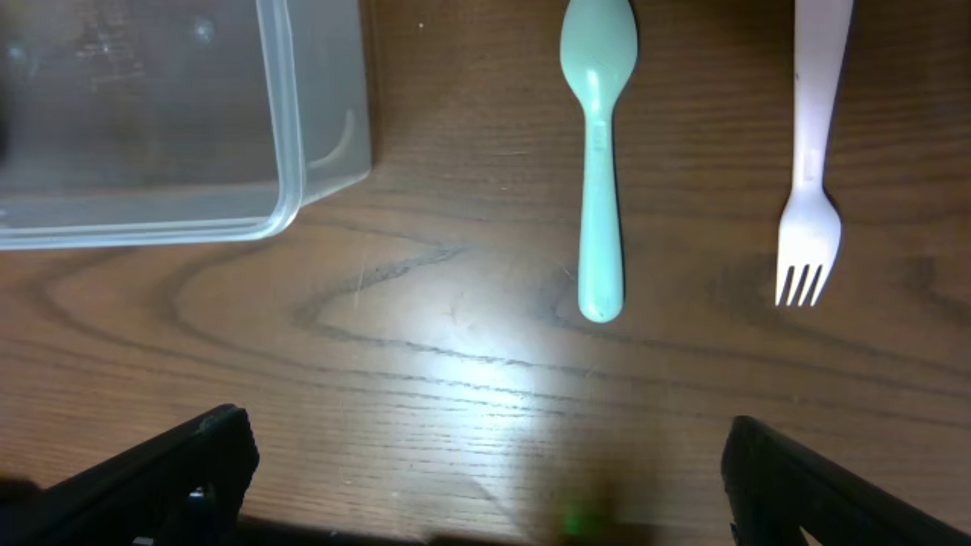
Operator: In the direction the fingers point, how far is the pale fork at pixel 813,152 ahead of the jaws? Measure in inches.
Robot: 5.8in
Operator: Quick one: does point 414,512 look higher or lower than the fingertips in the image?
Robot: lower
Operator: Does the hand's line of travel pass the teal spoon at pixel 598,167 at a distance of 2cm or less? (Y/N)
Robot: N
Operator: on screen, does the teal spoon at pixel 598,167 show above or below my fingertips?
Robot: above
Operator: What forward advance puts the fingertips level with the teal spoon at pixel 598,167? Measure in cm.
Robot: 16.2cm
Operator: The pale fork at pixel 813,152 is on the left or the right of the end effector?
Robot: right
